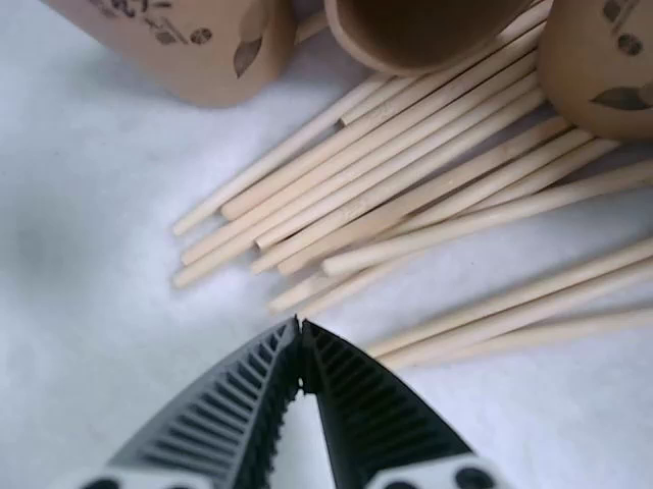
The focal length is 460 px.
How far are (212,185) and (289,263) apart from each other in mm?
37

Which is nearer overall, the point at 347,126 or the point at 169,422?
the point at 169,422

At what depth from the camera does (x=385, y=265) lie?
0.460 feet

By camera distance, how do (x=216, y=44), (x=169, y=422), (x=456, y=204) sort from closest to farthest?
(x=169, y=422)
(x=216, y=44)
(x=456, y=204)

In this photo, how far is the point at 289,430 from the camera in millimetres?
137

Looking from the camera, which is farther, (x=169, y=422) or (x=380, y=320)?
(x=380, y=320)

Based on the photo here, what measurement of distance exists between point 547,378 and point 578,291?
0.087ft

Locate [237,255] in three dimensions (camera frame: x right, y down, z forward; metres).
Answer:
(-0.028, 0.003, 0.144)

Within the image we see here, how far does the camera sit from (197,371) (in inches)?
5.63

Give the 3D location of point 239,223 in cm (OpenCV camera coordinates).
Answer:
(-2.8, -0.7, 14.5)

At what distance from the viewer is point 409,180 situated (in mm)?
141

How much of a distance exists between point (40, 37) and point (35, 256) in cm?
8.1

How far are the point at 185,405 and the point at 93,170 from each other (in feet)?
0.34

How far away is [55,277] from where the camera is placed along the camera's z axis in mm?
153

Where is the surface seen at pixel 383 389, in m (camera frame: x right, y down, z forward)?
(0.012, 0.030, 0.096)

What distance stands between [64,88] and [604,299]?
18.9 centimetres

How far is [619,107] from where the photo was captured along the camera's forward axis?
0.393 feet

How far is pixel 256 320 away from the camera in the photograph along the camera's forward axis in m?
0.14

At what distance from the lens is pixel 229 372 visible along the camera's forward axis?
3.93 inches

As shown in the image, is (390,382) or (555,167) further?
(555,167)

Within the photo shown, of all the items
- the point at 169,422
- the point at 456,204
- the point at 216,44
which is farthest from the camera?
the point at 456,204

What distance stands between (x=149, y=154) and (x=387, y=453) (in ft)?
0.40

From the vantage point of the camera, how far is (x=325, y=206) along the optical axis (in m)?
0.14
